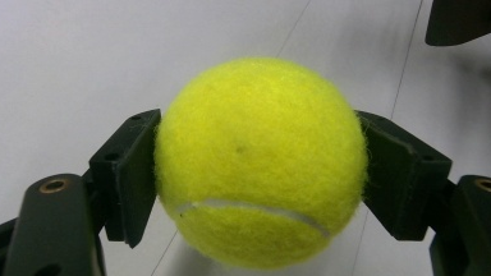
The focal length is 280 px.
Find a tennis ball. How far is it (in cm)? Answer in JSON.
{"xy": [260, 156], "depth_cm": 5.8}
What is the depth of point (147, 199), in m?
0.08
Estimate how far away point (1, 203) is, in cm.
14.2
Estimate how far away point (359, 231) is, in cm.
15.5
